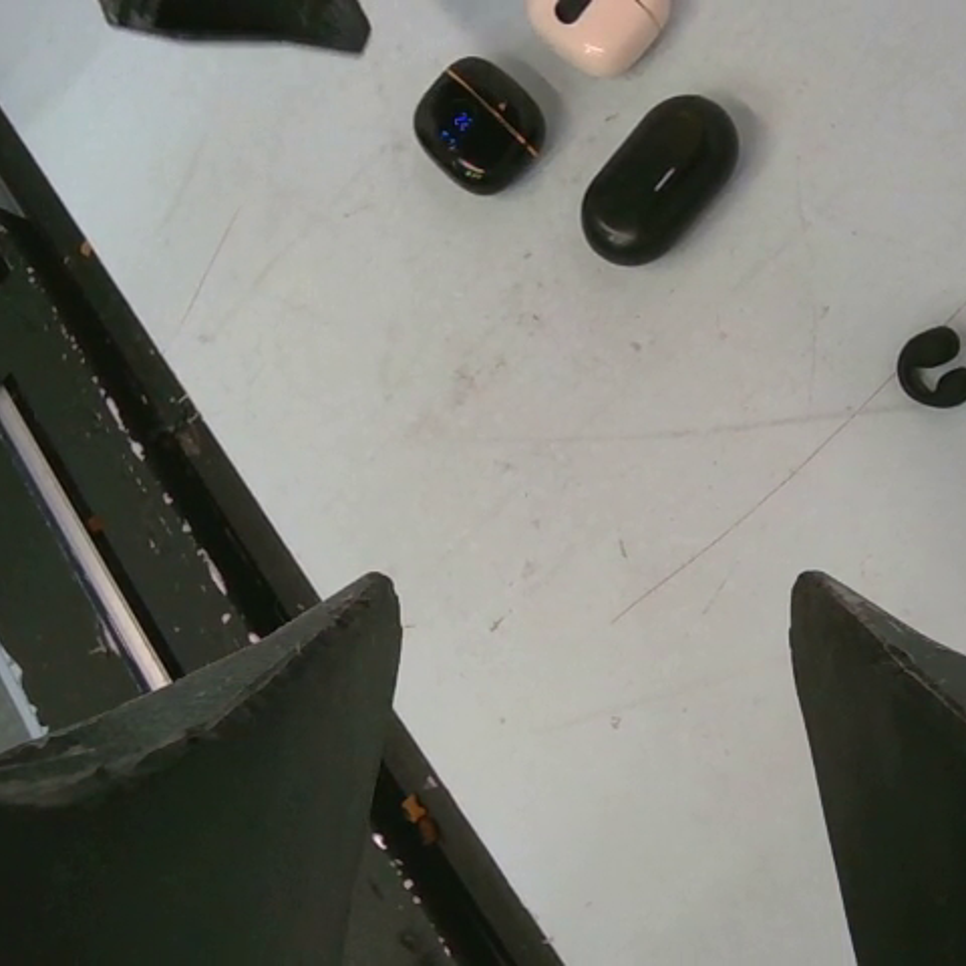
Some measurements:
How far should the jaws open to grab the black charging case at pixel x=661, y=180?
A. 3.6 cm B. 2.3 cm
A

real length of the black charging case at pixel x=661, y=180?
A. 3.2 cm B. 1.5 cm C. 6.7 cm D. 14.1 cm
C

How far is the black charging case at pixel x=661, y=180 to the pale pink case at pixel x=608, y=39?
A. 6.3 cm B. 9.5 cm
A

